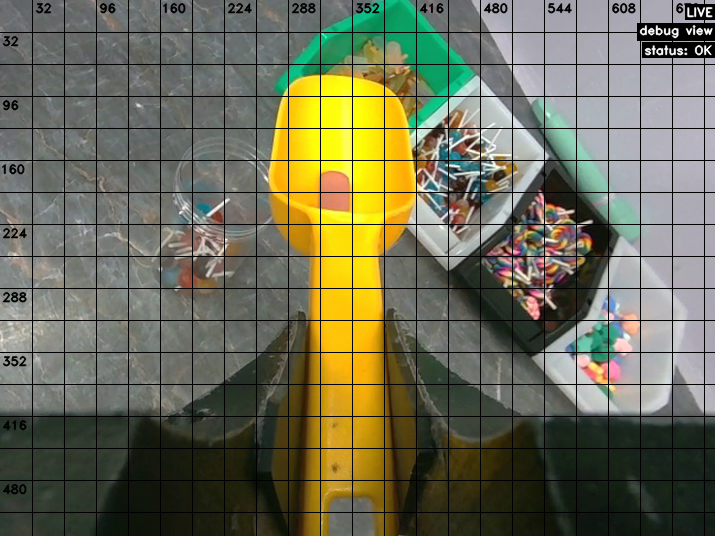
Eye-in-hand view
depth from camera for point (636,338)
56.2 centimeters.
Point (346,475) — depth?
11.0 centimeters.
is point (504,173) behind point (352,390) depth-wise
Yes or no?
Yes.
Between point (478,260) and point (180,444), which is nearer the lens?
Point (180,444).
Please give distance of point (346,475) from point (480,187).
47.0 centimeters.
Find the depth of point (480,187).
53.8 centimeters.
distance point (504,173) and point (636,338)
24.9 centimeters.
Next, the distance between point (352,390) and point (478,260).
35.8 centimeters.
